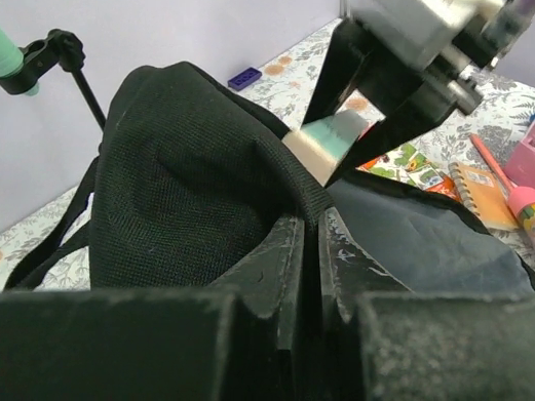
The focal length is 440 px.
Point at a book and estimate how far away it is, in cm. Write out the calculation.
Location: (479, 188)
Opposite edges: (466, 165), (499, 230)
Apparent span = √((499 − 466)² + (230 − 165)²) = 73 px
Physical span ≈ 10.7 cm
Distance = focal length × physical span / apparent span = 440 × 10.7 / 73 = 64.5 cm
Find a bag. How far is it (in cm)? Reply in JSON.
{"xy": [194, 179], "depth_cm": 14.6}
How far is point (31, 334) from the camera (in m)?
0.032
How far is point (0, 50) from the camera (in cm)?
36.3
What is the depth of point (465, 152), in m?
0.717
